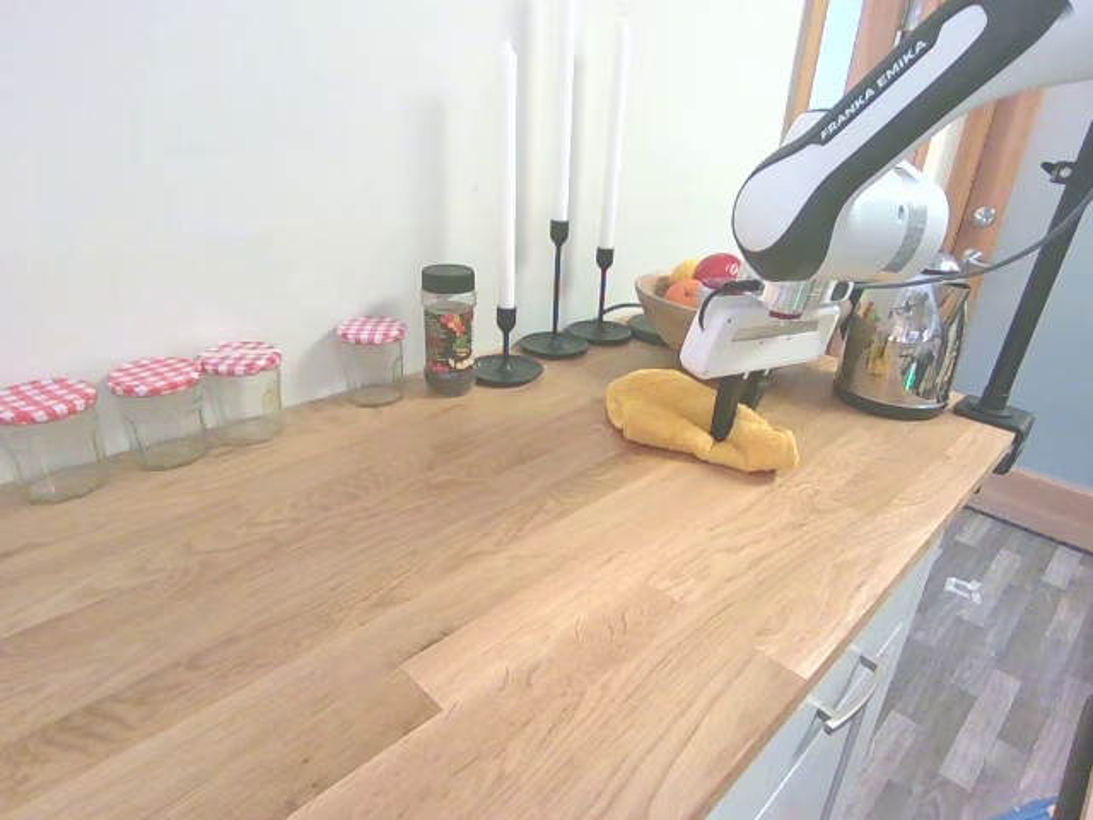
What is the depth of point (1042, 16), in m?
0.363
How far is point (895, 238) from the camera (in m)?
0.518
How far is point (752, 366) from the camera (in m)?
0.693
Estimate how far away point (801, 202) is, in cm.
48.3
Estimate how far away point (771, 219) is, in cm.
50.2
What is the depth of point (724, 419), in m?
0.741
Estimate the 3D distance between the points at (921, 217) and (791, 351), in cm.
21.9
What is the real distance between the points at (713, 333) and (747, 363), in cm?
7.3
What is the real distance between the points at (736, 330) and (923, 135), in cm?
25.1
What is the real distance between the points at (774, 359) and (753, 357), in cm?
3.6
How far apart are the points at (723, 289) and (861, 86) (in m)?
0.213
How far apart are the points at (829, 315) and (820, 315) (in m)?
0.012
